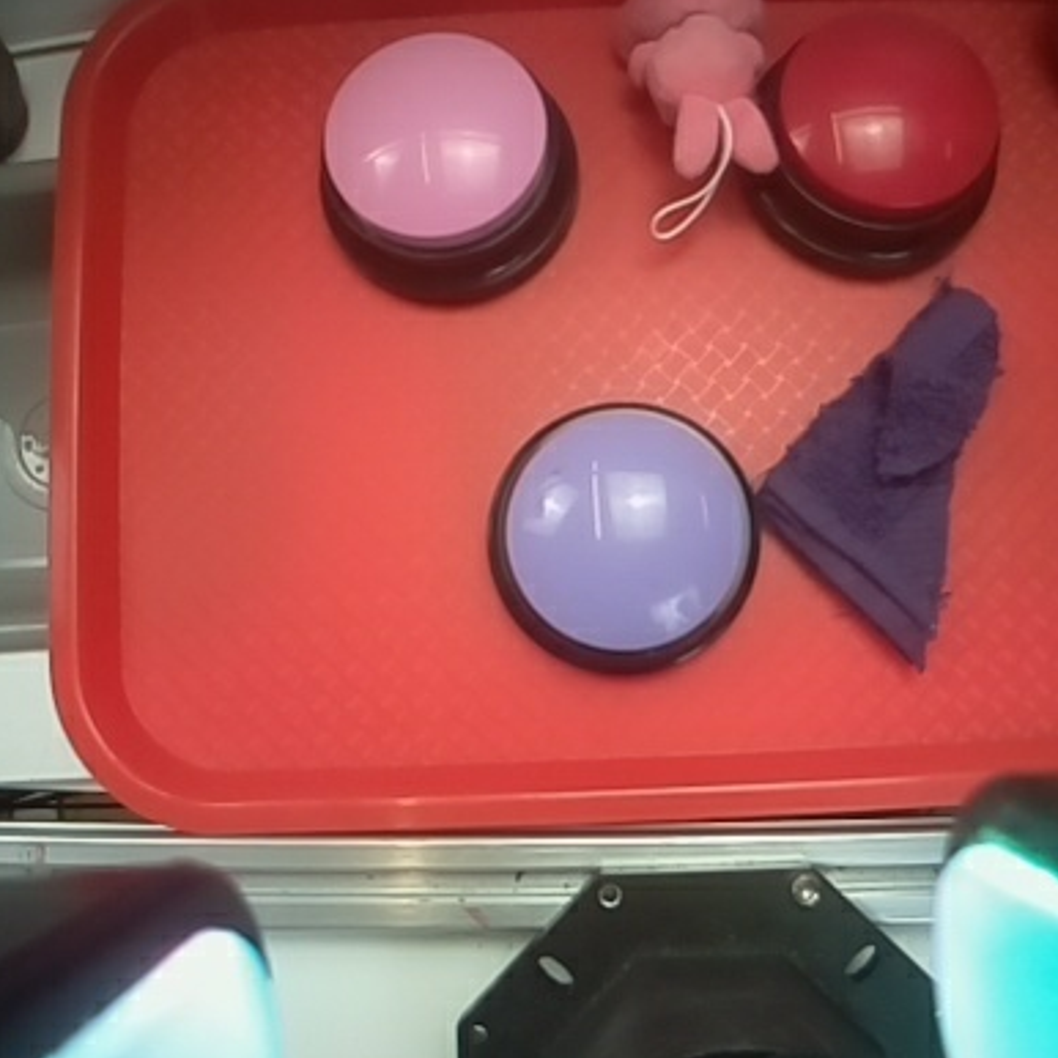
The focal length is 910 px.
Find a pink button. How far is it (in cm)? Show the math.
Pixel: (439, 146)
Opposite edges: (325, 166), (550, 118)
Apparent size = sqrt((550 - 325)^2 + (166 - 118)^2) = 230 px
Actual size: about 7.2 cm
Depth = focal length * actual size / apparent size = 910 * 7.2 / 230 = 28.5 cm
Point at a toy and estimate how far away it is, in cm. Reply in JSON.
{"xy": [697, 50], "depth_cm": 27.6}
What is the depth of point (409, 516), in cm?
30.0
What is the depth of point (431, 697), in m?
0.297
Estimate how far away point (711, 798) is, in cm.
28.7
